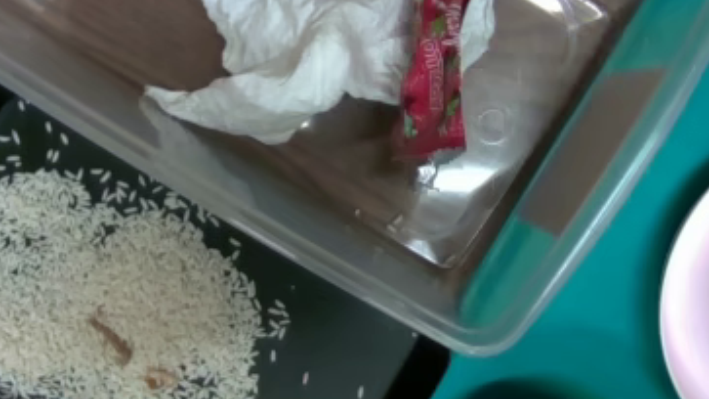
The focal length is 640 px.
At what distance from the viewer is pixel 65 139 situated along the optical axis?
0.331 m

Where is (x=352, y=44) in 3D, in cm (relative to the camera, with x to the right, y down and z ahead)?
(0.0, -6.7, 27.6)

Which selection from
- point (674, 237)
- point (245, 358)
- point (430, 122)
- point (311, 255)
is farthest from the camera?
point (245, 358)

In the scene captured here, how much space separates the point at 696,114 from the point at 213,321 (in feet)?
0.908

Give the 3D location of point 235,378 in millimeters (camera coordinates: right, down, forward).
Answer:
(-64, 97, 343)

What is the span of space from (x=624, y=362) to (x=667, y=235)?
73 mm

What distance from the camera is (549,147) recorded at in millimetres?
324

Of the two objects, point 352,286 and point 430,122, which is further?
point 430,122

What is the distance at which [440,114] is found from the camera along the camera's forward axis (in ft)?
0.899

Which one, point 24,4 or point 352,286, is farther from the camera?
point 24,4

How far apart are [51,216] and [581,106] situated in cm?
27.8

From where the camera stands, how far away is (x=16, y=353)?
342mm

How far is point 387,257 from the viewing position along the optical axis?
32.0 cm

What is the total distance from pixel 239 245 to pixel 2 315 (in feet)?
0.433

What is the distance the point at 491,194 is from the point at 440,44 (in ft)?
0.300

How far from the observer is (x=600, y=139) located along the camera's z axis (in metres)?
0.262

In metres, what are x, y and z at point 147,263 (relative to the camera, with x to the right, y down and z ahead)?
(-0.109, 0.034, 0.337)

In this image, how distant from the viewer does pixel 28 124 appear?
0.330 metres

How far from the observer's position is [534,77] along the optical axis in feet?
1.068

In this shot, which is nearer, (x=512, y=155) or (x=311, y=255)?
(x=311, y=255)

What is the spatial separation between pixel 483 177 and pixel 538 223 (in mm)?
58

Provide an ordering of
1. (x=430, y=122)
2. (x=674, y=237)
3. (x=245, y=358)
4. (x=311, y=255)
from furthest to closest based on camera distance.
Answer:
(x=245, y=358), (x=674, y=237), (x=430, y=122), (x=311, y=255)

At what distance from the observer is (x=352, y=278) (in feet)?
0.798
